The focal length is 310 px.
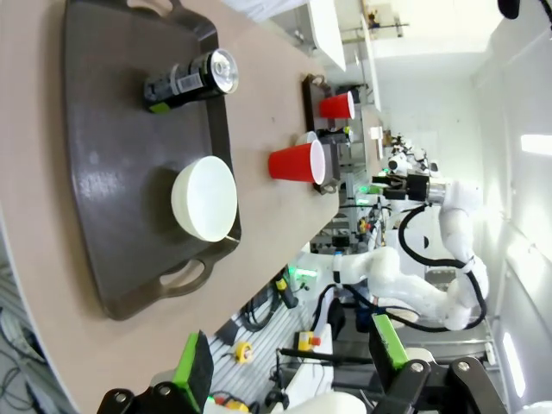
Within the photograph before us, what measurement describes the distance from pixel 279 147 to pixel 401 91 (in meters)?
4.589

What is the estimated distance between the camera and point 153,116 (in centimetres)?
38.7

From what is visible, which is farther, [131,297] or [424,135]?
[424,135]

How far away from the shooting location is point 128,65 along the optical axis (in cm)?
33.9

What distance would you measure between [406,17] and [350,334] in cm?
438.7

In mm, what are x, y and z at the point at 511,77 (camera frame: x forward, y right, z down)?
(2633, 2848, -1609)

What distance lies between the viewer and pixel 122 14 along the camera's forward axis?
1.023ft

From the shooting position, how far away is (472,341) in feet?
11.539

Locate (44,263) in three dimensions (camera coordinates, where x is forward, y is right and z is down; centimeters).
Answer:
(25.2, -22.3, 4.9)

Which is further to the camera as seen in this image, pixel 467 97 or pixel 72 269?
pixel 467 97

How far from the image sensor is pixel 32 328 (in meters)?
0.237

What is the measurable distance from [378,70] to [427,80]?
88.7 cm

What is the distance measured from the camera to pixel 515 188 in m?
3.007

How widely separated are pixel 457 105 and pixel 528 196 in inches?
79.24

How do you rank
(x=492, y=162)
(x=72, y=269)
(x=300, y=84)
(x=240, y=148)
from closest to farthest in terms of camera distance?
(x=72, y=269) < (x=240, y=148) < (x=300, y=84) < (x=492, y=162)

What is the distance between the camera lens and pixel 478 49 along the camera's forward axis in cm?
291.0

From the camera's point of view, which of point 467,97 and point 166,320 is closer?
point 166,320

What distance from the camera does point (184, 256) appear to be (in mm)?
443

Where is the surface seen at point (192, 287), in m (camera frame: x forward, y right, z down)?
(0.395, -0.100, 0.097)

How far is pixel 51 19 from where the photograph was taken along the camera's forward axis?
0.228 metres

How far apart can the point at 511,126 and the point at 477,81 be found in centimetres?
121.7

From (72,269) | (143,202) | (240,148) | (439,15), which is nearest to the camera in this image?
(72,269)

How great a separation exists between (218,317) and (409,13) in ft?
14.247
